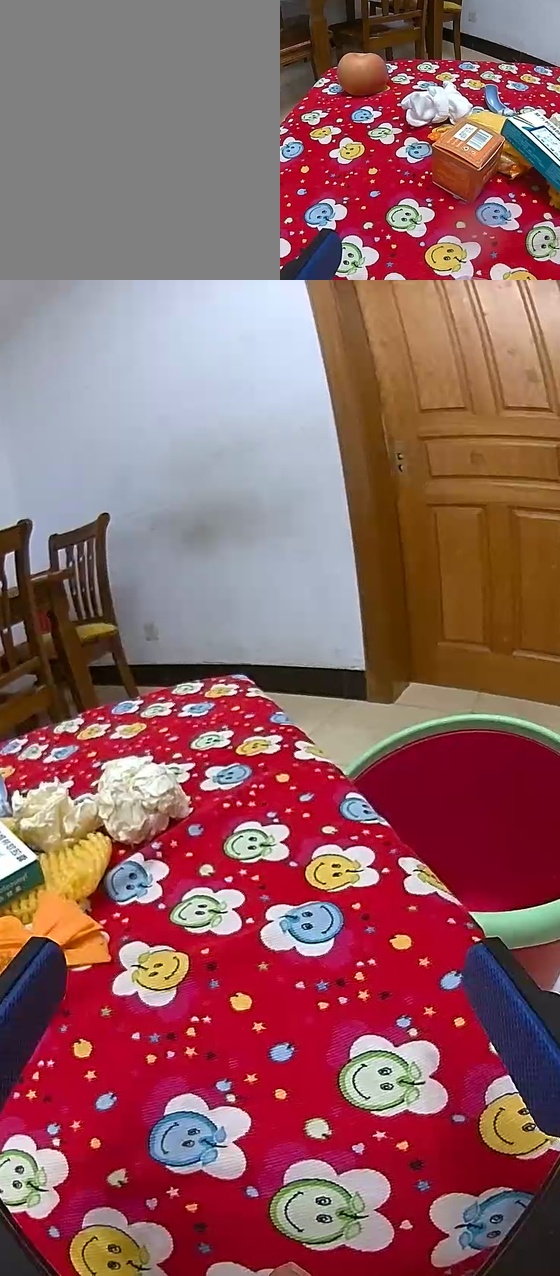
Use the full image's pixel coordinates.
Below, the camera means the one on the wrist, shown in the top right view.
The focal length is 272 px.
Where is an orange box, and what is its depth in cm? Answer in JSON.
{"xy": [466, 161], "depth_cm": 20.4}
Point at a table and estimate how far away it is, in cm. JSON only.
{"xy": [319, 0], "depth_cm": 91.3}
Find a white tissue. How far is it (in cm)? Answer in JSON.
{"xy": [437, 104], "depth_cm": 30.0}
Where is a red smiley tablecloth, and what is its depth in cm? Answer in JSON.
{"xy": [382, 179], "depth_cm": 24.5}
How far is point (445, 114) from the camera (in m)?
0.303
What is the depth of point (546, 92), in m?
0.413
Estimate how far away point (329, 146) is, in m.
0.277
